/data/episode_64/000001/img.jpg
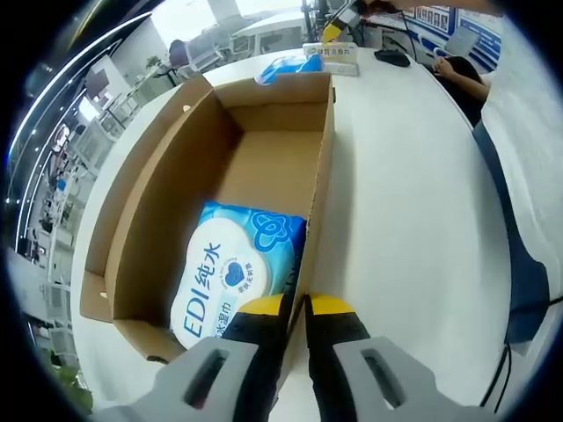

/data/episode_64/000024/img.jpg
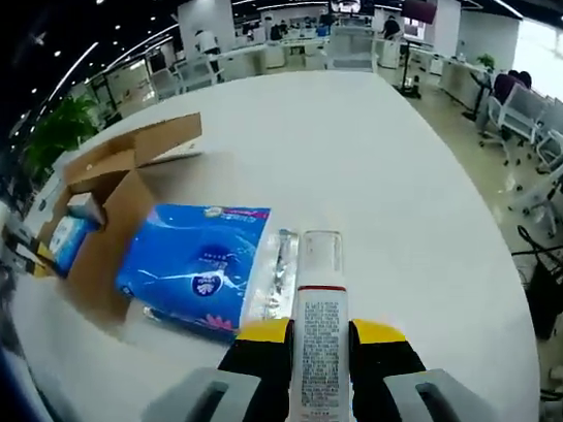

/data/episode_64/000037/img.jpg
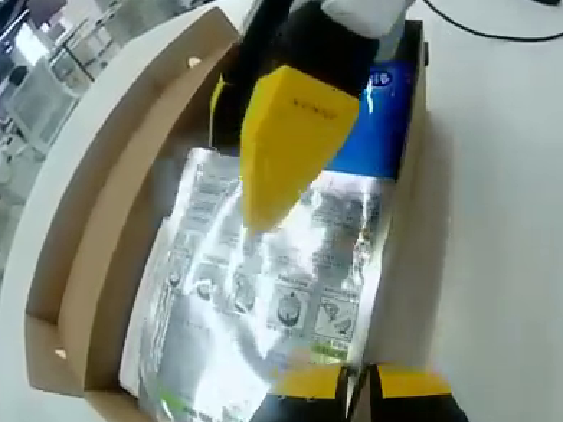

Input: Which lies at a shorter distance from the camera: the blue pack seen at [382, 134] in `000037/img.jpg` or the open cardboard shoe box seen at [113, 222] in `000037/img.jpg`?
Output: blue pack
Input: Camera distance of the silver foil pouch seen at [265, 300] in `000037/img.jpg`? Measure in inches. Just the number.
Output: 5
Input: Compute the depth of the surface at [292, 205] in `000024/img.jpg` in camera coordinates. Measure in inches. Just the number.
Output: 10
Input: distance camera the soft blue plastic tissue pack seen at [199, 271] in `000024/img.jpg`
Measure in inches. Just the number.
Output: 5
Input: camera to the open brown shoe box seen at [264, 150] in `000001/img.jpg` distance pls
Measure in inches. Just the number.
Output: 9
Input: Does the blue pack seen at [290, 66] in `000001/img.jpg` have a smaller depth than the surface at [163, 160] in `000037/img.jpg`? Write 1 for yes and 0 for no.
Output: 0
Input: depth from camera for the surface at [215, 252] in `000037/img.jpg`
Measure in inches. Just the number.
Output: 6
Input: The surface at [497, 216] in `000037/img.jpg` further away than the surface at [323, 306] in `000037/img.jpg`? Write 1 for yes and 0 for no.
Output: 1
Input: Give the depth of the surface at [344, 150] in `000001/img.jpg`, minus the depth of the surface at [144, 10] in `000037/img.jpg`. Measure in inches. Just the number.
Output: -102
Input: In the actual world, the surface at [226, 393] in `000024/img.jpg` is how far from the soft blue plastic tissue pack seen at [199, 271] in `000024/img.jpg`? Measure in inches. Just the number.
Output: 4
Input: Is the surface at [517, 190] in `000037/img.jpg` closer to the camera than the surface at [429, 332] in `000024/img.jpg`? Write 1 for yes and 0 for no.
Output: 0
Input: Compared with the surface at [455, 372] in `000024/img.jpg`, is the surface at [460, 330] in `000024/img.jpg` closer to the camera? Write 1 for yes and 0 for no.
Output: 0
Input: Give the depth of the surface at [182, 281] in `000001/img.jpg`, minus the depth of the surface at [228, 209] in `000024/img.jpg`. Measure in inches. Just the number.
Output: -2
